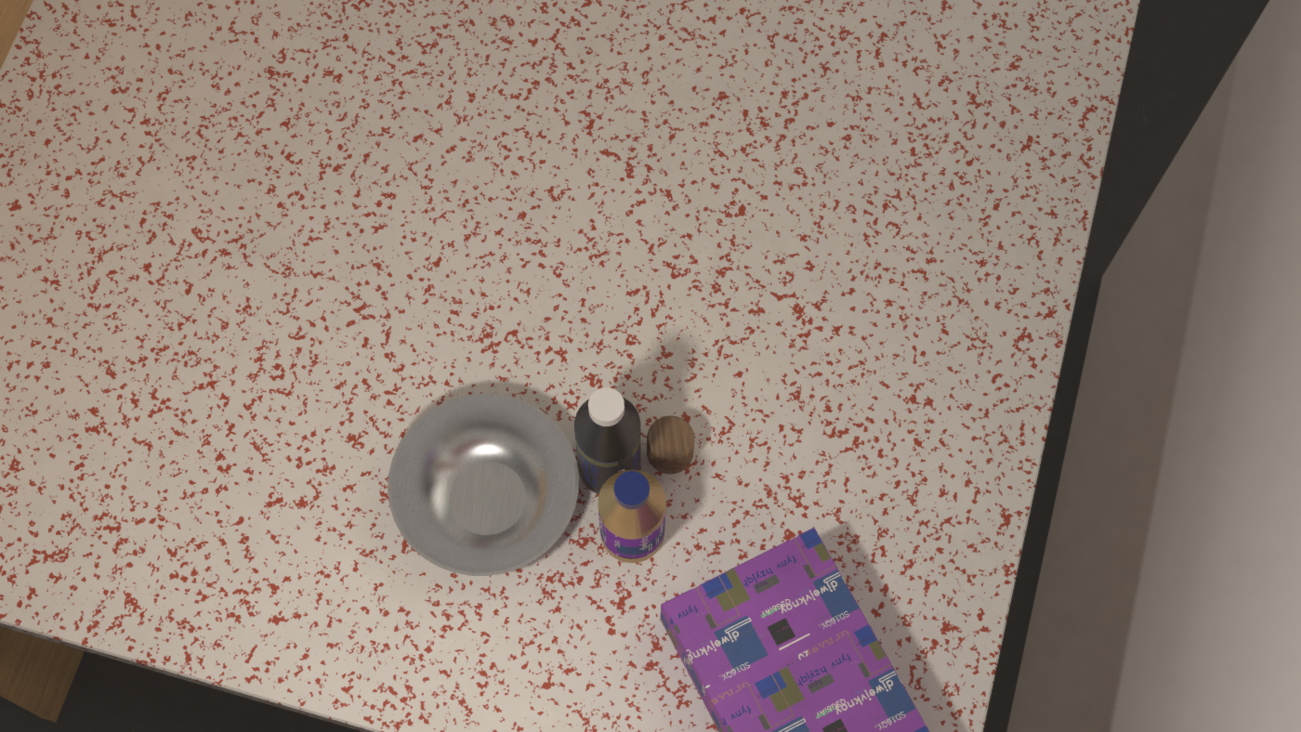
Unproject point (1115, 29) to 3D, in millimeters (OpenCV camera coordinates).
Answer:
(475, -344, 1806)

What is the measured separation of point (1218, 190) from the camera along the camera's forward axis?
1.93 metres

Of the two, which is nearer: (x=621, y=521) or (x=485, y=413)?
(x=621, y=521)

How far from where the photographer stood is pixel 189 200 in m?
1.73

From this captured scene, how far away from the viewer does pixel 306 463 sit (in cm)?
163.6

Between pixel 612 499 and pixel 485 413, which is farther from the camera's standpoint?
pixel 485 413

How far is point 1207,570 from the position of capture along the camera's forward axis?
1.54m

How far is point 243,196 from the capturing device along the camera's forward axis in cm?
173.3

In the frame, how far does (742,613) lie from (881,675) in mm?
130

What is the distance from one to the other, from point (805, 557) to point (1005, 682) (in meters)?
0.98

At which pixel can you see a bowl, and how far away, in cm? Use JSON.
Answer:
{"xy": [483, 484], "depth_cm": 162.6}

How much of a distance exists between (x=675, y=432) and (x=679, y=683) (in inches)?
8.83

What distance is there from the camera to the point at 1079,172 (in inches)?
68.79

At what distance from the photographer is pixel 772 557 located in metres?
1.54

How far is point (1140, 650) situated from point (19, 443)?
108.5 centimetres

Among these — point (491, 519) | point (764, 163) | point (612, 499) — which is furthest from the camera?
point (764, 163)

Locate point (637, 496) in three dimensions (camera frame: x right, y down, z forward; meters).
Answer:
(-0.011, 0.110, 1.483)

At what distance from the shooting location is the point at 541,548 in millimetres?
1568
